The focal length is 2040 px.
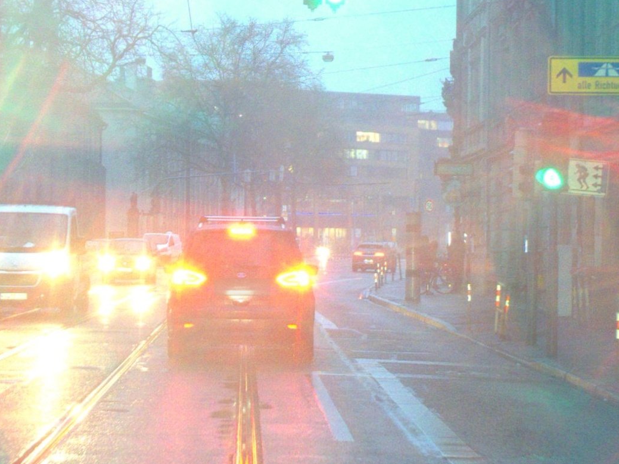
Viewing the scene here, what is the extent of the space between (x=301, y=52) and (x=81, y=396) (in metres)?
10.8

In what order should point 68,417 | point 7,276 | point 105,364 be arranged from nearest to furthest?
point 68,417, point 105,364, point 7,276

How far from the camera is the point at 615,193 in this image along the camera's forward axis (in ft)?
113

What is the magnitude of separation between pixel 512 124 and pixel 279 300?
5.83 m

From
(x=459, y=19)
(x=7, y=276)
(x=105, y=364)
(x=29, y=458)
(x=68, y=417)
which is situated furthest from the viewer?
(x=7, y=276)

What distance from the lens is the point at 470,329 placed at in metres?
28.9

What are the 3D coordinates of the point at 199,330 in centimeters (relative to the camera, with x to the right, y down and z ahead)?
(-132, 118, 2450)

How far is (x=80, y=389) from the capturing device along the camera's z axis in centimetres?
2024

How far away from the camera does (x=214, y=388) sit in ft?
68.0

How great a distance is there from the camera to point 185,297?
2451 centimetres

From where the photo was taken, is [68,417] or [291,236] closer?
[68,417]

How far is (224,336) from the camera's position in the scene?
24.6 m

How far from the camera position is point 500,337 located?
2884 cm

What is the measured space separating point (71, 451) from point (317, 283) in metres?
10.3

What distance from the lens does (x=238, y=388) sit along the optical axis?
24.5m

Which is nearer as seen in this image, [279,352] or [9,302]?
[279,352]

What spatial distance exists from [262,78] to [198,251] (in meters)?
5.15

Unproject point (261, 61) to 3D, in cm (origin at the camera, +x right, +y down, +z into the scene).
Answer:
(-67, -239, 2883)

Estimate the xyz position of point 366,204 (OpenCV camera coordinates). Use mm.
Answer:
(811, -393, 29081)

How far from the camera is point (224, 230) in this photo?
24682 millimetres

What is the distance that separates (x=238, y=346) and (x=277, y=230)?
147 cm

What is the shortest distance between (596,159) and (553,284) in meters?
6.01

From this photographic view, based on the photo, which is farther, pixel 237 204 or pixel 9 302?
pixel 9 302
